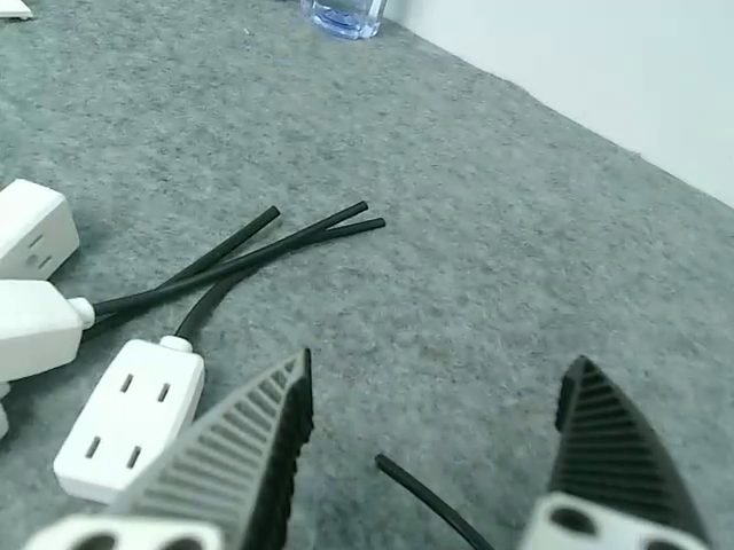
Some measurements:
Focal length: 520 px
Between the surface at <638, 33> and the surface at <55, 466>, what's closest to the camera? surface at <55, 466>
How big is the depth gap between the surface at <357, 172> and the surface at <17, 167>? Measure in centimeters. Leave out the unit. 5.7
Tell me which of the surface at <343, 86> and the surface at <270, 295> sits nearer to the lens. surface at <270, 295>
